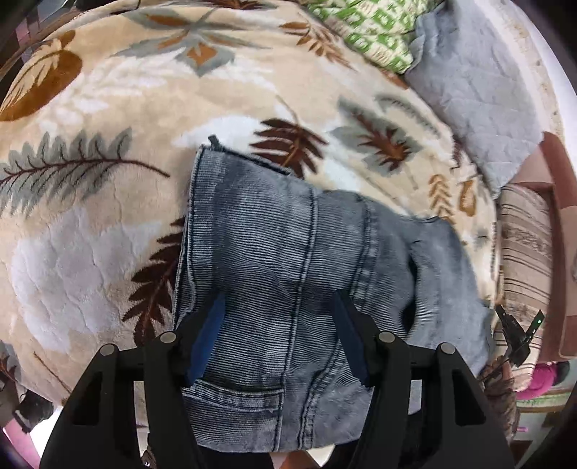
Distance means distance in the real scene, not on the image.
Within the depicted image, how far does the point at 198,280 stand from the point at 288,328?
0.171 ft

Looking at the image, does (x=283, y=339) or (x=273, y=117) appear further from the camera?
(x=273, y=117)

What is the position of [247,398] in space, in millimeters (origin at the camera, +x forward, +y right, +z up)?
(94, -16, -87)

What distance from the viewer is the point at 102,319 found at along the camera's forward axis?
9.5cm

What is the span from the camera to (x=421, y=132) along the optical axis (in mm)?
300

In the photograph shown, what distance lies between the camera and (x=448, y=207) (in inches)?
11.62

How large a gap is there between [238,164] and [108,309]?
11.5cm

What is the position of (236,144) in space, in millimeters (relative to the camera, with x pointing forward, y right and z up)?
(150, -30, 66)

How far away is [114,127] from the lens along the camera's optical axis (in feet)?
0.37

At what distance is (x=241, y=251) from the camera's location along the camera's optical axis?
10.6 centimetres

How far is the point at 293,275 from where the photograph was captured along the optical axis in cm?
11.0

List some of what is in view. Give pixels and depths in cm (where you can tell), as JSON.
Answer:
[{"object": "green patterned cloth", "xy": [375, 33]}, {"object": "striped brown blanket", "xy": [525, 238]}, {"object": "grey quilted pillow", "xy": [472, 86]}, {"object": "folded grey jeans", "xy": [288, 267], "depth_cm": 11.0}, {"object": "beige leaf-print blanket", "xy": [108, 90]}]

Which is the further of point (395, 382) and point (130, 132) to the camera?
point (130, 132)

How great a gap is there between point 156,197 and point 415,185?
0.29 m

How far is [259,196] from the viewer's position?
0.11m

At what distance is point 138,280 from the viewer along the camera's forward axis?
109 mm

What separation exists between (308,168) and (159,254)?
12.9 centimetres

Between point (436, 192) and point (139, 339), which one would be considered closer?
point (139, 339)
